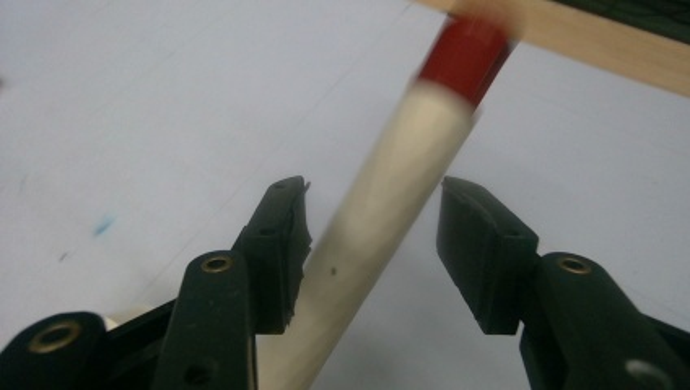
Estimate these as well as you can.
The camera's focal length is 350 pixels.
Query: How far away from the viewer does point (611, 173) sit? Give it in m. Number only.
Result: 0.205
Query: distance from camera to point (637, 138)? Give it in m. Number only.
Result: 0.216
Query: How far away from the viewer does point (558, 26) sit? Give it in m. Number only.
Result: 0.294
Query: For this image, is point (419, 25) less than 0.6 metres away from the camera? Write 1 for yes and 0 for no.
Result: 1
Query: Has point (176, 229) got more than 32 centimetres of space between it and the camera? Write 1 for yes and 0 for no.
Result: 0
